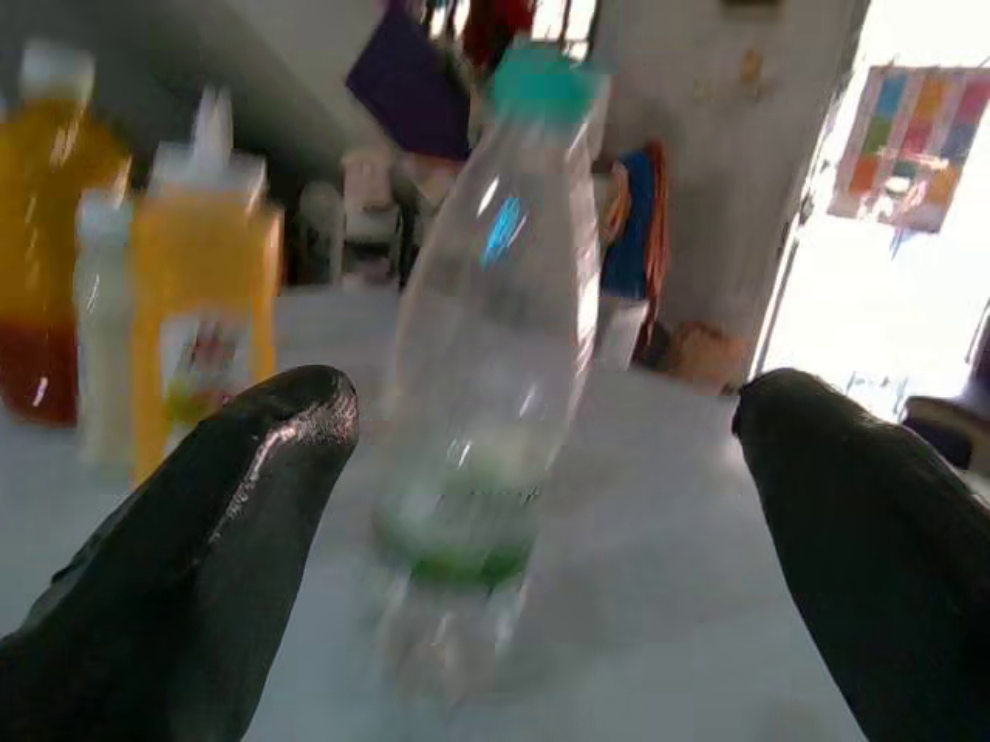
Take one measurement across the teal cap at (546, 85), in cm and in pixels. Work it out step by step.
Physical size ≈ 2.9 cm
Edges: (493, 74), (595, 96)
Size in pixels = √((595 − 493)² + (96 − 74)²) = 104 px
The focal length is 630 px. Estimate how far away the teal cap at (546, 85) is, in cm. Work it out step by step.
Distance from the camera = focal length × physical size ÷ size in pixels = 630 × 2.9 ÷ 104 = 17.6 cm
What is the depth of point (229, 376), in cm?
25.0
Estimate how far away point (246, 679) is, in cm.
6.7
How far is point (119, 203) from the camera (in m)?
0.290
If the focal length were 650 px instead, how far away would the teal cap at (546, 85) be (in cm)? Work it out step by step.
Distance from the camera = focal length × physical size ÷ size in pixels = 650 × 2.9 ÷ 104 = 18.1 cm
